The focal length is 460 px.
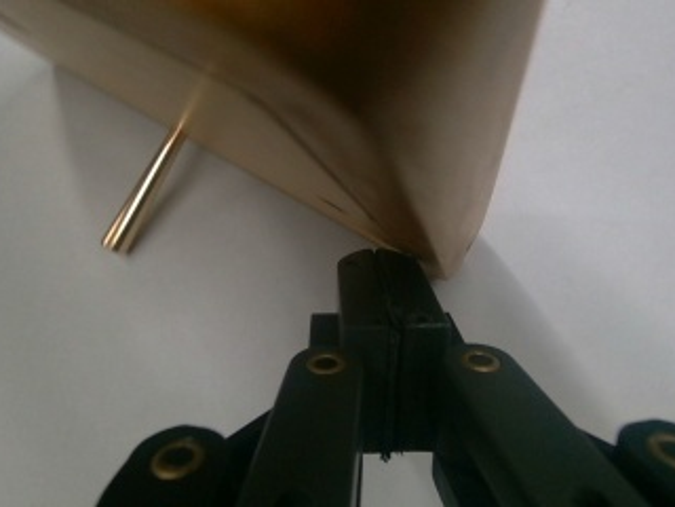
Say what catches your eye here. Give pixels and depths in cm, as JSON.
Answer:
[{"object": "thin metal prop", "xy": [144, 189], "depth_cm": 14.5}]

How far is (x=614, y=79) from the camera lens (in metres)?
0.16

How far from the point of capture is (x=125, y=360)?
0.12 metres

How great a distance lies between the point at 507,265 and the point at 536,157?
1.63 inches

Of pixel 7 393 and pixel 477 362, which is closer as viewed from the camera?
pixel 477 362

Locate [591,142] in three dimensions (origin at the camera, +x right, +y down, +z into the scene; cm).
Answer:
(8.4, -3.7, 15.1)

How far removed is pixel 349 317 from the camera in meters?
0.08

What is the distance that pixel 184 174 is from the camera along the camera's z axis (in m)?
0.15

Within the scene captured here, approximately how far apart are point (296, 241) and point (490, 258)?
57 mm

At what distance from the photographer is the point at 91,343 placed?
0.407ft

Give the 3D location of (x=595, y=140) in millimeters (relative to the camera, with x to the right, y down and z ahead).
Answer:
(86, -37, 152)

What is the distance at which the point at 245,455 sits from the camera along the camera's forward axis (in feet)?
0.20

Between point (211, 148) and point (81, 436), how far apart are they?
8.9cm

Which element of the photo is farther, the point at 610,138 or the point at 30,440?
the point at 610,138

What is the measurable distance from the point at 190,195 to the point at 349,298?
0.08 meters

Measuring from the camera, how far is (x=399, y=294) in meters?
0.09

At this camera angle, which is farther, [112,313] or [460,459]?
[112,313]

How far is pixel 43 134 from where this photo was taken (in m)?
0.16
